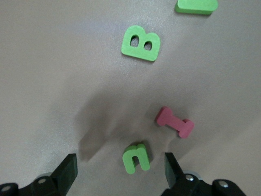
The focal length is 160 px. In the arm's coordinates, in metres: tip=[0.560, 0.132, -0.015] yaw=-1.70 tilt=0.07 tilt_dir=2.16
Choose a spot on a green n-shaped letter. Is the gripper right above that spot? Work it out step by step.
Green n-shaped letter: pixel (143, 157)
Spot straight below the gripper: (120, 156)
Gap right in the picture ~ 0.023 m
Gap up in the picture ~ 0.008 m
Picture right, in the arm's axes = (cos(yaw), sin(yaw)) = (cos(-1.70), sin(-1.70)) = (-0.129, -0.992)
Picture up, in the arm's axes = (-sin(yaw), cos(yaw)) = (0.992, -0.129)
Move = gap right * picture right + gap up * picture up = 0.023 * (-0.129, -0.992) + 0.008 * (0.992, -0.129) = (0.005, -0.024) m
New position = tip + move = (0.560, 0.132) + (0.005, -0.024) = (0.565, 0.108) m
Length of the move = sqrt(0.005**2 + (-0.024)**2) = 0.025 m
Lined up (within 0.02 m)? 0.025 >= 0.02, so no
